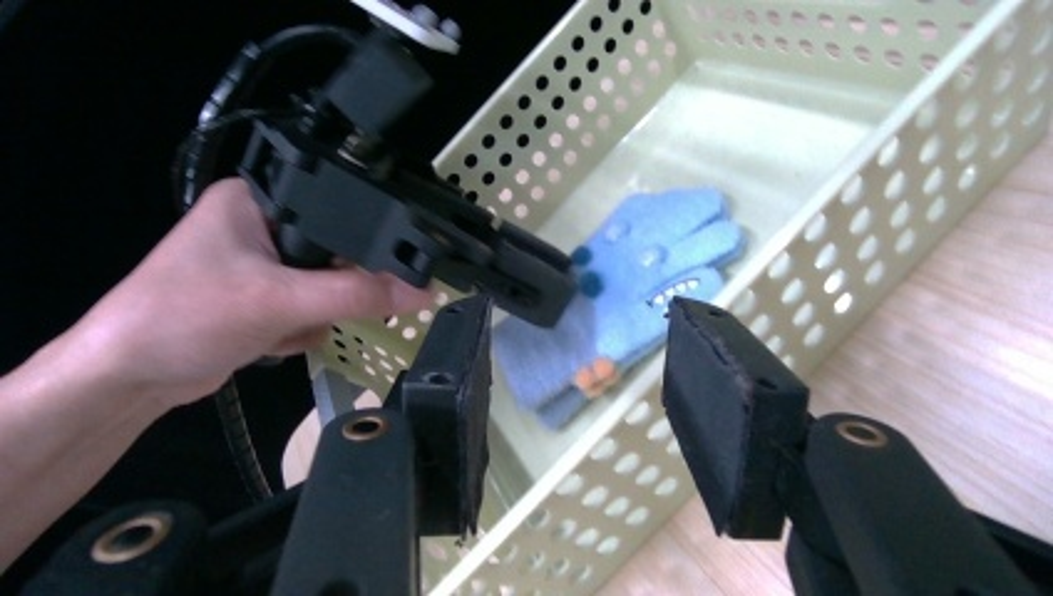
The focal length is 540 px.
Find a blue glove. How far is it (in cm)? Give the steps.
Location: (649, 259)
Opposite edges: (517, 399), (722, 193)
Apparent size = sqrt((722 - 517)^2 + (399 - 193)^2) = 291 px
Real size ≈ 13.8 cm
Depth = focal length * real size / apparent size = 540 * 13.8 / 291 = 25.6 cm
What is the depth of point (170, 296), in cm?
19.4
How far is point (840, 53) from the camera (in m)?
0.247
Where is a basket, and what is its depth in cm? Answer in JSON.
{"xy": [853, 112], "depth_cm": 25.1}
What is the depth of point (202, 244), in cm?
20.4
